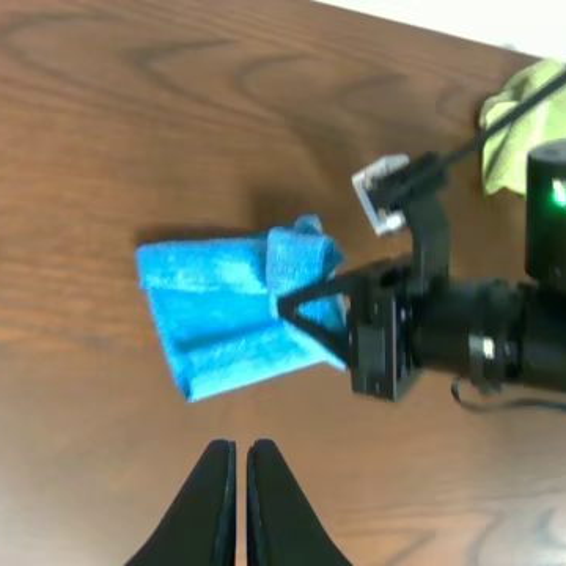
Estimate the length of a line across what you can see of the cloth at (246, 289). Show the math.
Physical span ~ 11.4 cm
Endpoints: (235, 240), (266, 378)
Span in pixels = sqrt((266 - 235)**2 + (378 - 240)**2) = 141 px
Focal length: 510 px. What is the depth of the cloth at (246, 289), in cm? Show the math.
Depth = focal length * physical span / span in pixels = 510 * 11.4 / 141 = 41.2 cm
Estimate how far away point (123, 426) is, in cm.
39.4
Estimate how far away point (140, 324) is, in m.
0.41
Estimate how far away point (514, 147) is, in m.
0.55
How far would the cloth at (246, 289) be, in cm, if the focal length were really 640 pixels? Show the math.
Depth = focal length * physical span / span in pixels = 640 * 11.4 / 141 = 51.7 cm
